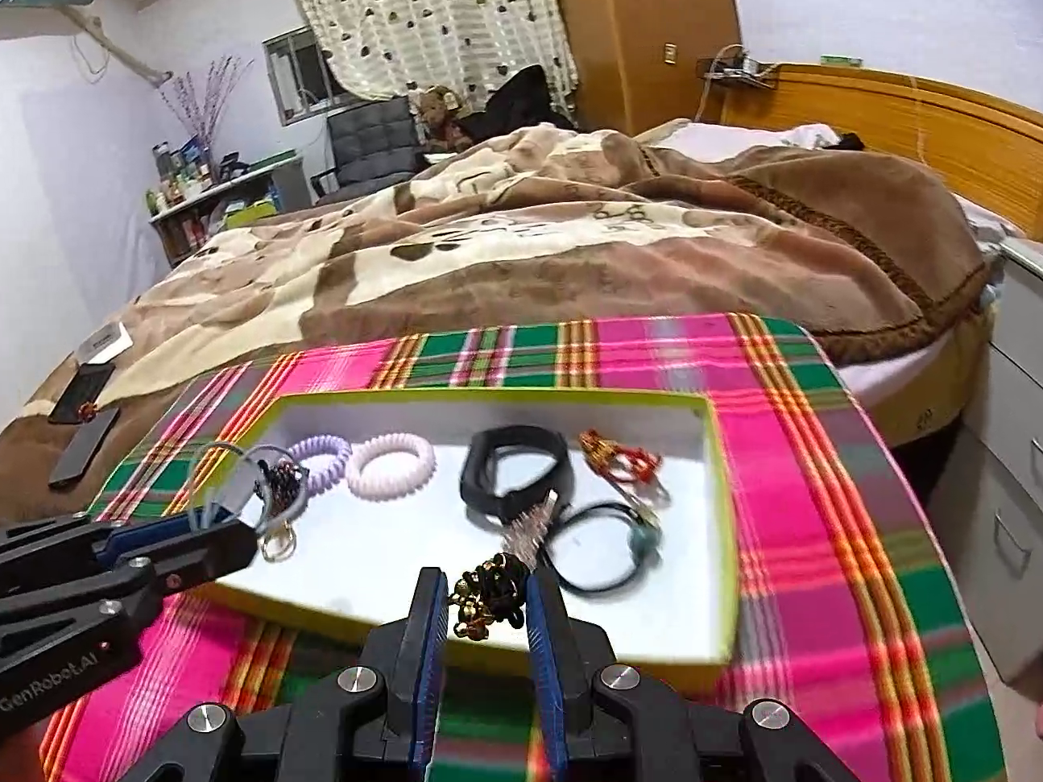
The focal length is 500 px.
If the black wristband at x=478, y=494 is dragged toward the phone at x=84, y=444, which side of the black wristband leads, right or left?
Answer:
left
For a person standing opposite the camera and facing it, which side of the phone is the black wristband on from their point of view, left or right?
Answer:
left
If the rule is 'grab the phone unless it is farther from the camera than the black wristband', should the phone be grabbed?
Answer:
no
Suppose a person claims the phone is closer to the lens than the black wristband. Is that person wrong or right?
Answer:
wrong
